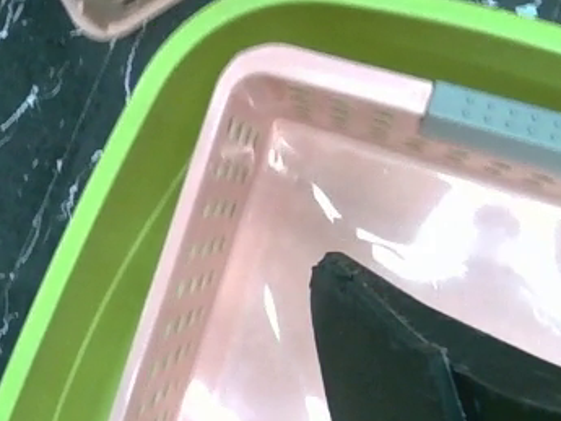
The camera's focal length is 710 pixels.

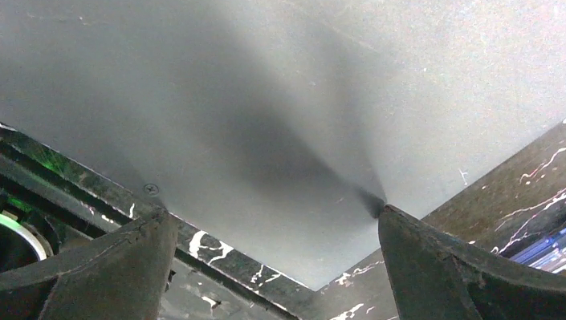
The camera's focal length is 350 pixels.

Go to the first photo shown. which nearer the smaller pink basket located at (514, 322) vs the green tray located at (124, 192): green tray
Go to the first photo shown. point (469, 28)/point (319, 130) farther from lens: point (319, 130)
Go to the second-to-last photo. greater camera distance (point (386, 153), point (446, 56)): point (386, 153)
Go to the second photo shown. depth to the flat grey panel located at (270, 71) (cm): 11
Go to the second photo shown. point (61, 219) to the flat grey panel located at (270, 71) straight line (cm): 15
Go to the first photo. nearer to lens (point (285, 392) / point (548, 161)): point (548, 161)
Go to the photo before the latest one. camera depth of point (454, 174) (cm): 30
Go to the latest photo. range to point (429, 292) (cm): 10
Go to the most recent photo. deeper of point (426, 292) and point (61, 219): point (61, 219)
